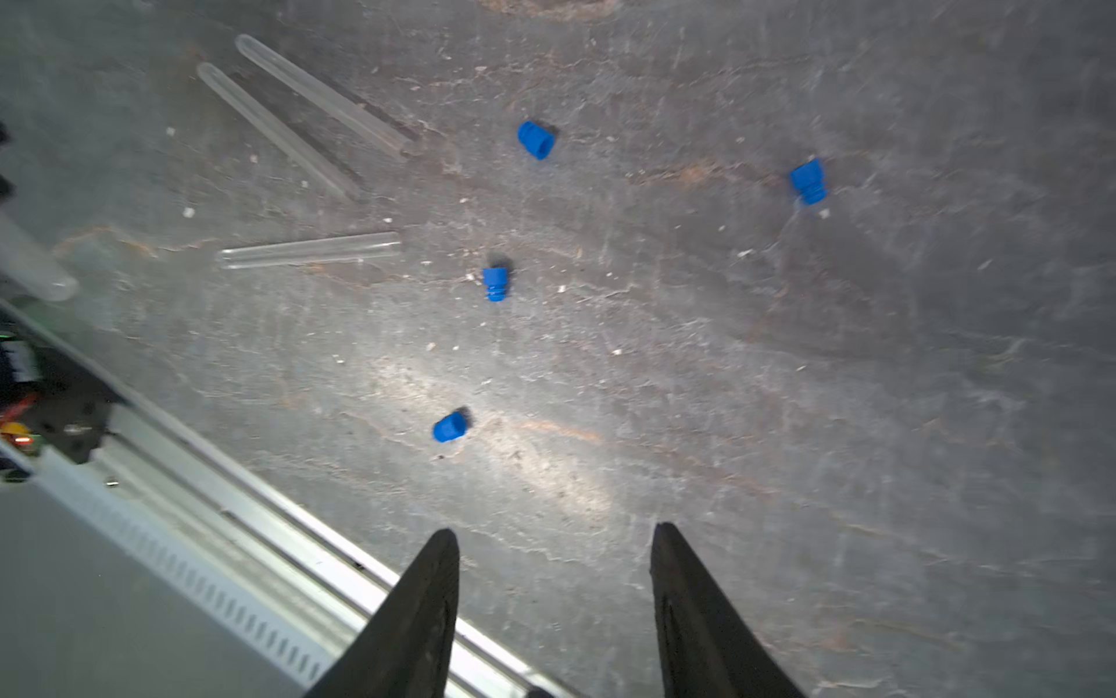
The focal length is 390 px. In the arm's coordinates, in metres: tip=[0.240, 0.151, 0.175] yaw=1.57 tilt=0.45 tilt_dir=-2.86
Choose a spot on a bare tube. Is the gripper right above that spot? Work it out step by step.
Bare tube: at (343, 187)
Spot straight below the gripper: (584, 411)
Error right in the picture ≈ -0.173 m
Error up in the picture ≈ 0.143 m
Picture right, in the arm's axes = (cos(yaw), sin(yaw)) = (cos(1.57), sin(1.57)) = (0.001, 1.000)
Picture up, in the arm's axes = (-sin(yaw), cos(yaw)) = (-1.000, 0.001)
Move = error right · picture right + error up · picture up = -0.173 · (0.001, 1.000) + 0.143 · (-1.000, 0.001) = (-0.143, -0.173) m
New position = tip + move = (0.240, 0.151) + (-0.143, -0.173) = (0.097, -0.022) m
Distance to move = √((-0.143)² + (-0.173)²) = 0.224 m
Lined up (within 0.02 m)? 0.224 ≥ 0.02, so no
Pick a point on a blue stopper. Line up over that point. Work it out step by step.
Blue stopper: at (536, 139)
Spot straight below the gripper: (584, 411)
Error right in the picture ≈ -0.030 m
Error up in the picture ≈ 0.160 m
Picture right, in the arm's axes = (cos(yaw), sin(yaw)) = (cos(1.57), sin(1.57)) = (0.001, 1.000)
Picture up, in the arm's axes = (-sin(yaw), cos(yaw)) = (-1.000, 0.001)
Move = error right · picture right + error up · picture up = -0.030 · (0.001, 1.000) + 0.160 · (-1.000, 0.001) = (-0.160, -0.030) m
New position = tip + move = (0.240, 0.151) + (-0.160, -0.030) = (0.080, 0.121) m
Distance to move = √((-0.160)² + (-0.030)²) = 0.163 m
Lined up already (within 0.02 m)? 0.163 ≥ 0.02, so no
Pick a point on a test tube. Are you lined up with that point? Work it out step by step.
Test tube: at (354, 248)
Spot straight below the gripper: (584, 411)
Error right in the picture ≈ -0.165 m
Error up in the picture ≈ 0.103 m
Picture right, in the arm's axes = (cos(yaw), sin(yaw)) = (cos(1.57), sin(1.57)) = (0.001, 1.000)
Picture up, in the arm's axes = (-sin(yaw), cos(yaw)) = (-1.000, 0.001)
Move = error right · picture right + error up · picture up = -0.165 · (0.001, 1.000) + 0.103 · (-1.000, 0.001) = (-0.103, -0.165) m
New position = tip + move = (0.240, 0.151) + (-0.103, -0.165) = (0.137, -0.014) m
Distance to move = √((-0.103)² + (-0.165)²) = 0.195 m
Lined up (within 0.02 m)? 0.195 ≥ 0.02, so no
